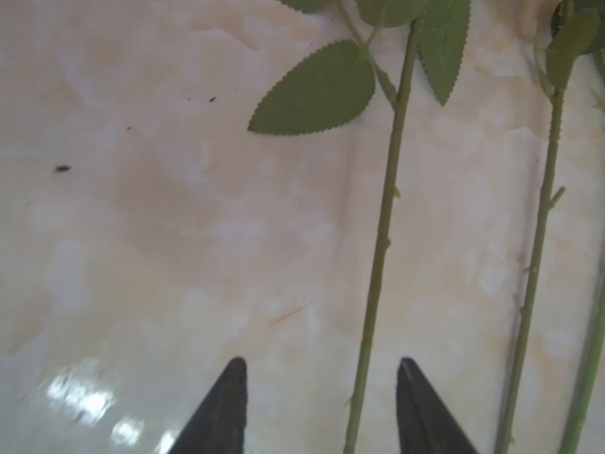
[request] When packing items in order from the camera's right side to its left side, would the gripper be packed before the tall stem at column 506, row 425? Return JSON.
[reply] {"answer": "no"}
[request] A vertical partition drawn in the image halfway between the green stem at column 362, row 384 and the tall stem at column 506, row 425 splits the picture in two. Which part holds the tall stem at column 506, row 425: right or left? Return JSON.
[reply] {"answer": "right"}
